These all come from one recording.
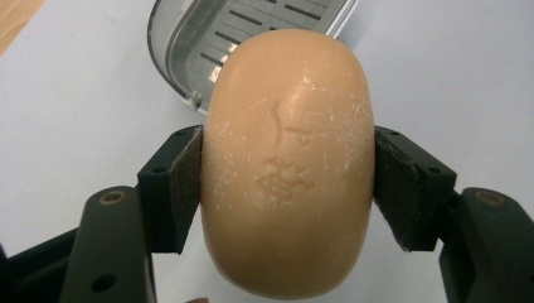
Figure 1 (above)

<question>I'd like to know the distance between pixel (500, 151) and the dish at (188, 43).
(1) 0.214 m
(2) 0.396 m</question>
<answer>(1) 0.214 m</answer>
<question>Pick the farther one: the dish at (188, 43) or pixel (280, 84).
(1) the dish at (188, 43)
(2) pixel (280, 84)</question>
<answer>(1) the dish at (188, 43)</answer>
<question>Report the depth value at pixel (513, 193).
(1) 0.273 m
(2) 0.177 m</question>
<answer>(2) 0.177 m</answer>
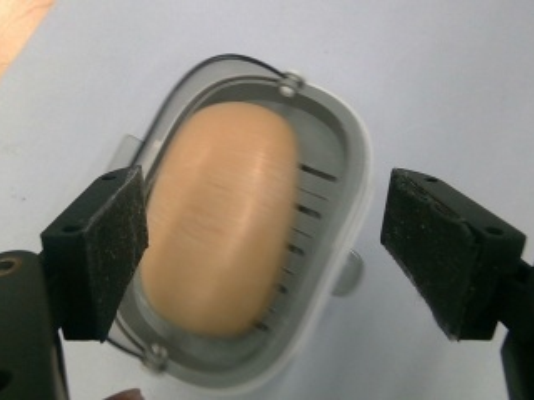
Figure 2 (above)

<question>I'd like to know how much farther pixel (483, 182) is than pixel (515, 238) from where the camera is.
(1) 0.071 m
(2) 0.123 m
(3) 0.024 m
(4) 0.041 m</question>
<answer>(2) 0.123 m</answer>
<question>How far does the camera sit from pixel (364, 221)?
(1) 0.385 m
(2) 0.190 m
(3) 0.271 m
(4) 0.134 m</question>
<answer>(2) 0.190 m</answer>
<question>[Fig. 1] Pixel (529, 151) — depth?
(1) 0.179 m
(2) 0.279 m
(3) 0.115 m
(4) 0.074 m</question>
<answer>(1) 0.179 m</answer>
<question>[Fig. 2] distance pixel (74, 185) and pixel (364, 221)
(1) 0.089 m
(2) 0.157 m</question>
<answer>(2) 0.157 m</answer>
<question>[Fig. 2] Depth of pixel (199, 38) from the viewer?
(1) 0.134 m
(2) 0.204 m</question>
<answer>(2) 0.204 m</answer>
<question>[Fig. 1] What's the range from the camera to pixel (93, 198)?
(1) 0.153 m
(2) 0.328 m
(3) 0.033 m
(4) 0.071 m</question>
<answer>(4) 0.071 m</answer>
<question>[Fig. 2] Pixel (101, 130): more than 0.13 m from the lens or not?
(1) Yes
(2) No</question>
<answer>(1) Yes</answer>
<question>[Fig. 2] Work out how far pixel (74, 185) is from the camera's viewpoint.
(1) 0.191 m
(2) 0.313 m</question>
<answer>(1) 0.191 m</answer>
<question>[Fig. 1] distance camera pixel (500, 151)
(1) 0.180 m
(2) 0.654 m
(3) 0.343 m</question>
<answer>(1) 0.180 m</answer>
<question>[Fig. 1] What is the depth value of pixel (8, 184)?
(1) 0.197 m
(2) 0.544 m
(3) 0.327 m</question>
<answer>(1) 0.197 m</answer>
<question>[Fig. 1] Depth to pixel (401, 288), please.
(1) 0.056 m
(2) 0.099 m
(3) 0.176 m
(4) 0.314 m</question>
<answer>(3) 0.176 m</answer>
